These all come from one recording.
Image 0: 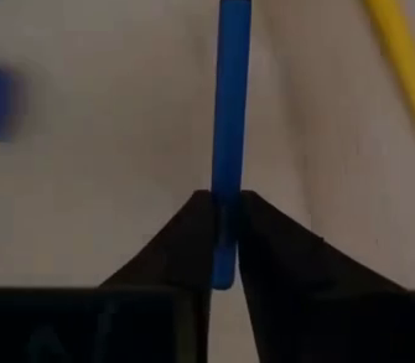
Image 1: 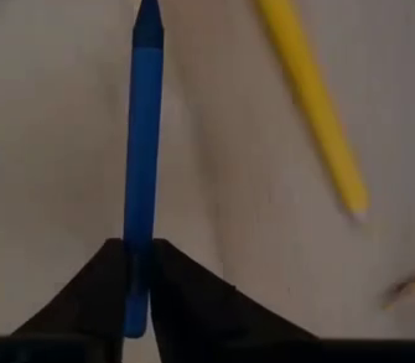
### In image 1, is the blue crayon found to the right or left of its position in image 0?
left

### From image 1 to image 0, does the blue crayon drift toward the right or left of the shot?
right

